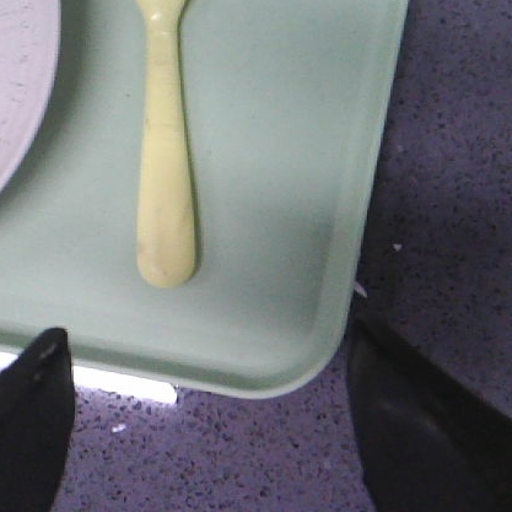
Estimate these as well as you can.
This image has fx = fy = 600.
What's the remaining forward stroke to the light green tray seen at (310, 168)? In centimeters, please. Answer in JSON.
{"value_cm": 12.9}

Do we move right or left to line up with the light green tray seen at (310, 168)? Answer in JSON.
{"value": "right"}

